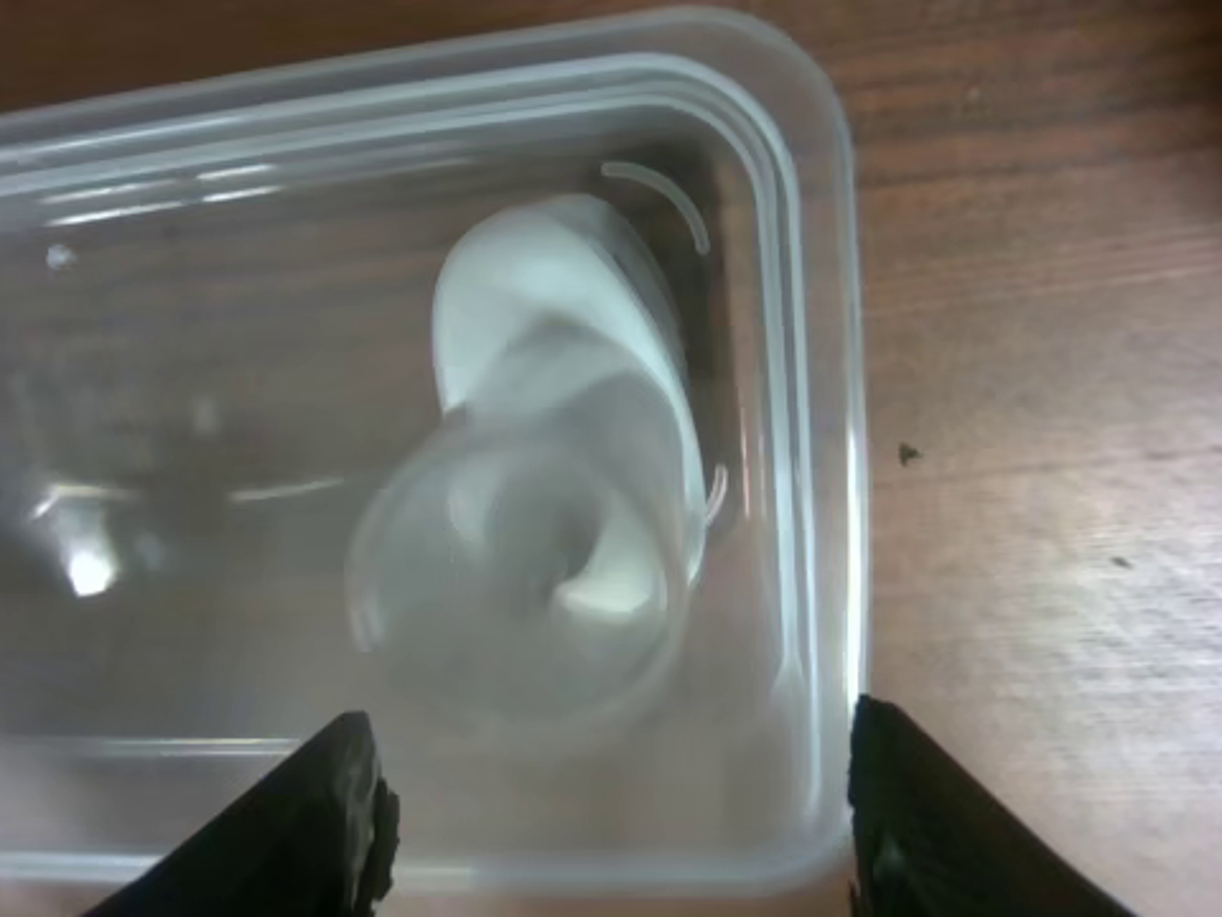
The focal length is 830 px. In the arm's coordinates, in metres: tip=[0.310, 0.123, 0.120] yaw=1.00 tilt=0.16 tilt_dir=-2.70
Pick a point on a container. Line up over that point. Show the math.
Container: pixel (105, 289)
Where the gripper would land: (653, 421)
Error right in the image ≈ -0.153 m
Error up in the image ≈ 0.031 m
Image right, in the arm's axes = (cos(yaw), sin(yaw)) = (cos(1.00), sin(1.00)) = (0.540, 0.841)
Image up, in the arm's axes = (-sin(yaw), cos(yaw)) = (-0.841, 0.540)
Move = error right * image right + error up * image up = -0.153 * (0.540, 0.841) + 0.031 * (-0.841, 0.540) = (-0.109, -0.112) m
Target = tip + move = (0.310, 0.123) + (-0.109, -0.112) = (0.201, 0.011) m
Length of the move = sqrt((-0.109)^2 + (-0.112)^2) = 0.156 m
Lined up to begin with (within 0.02 m)? 0.156 >= 0.02, so no
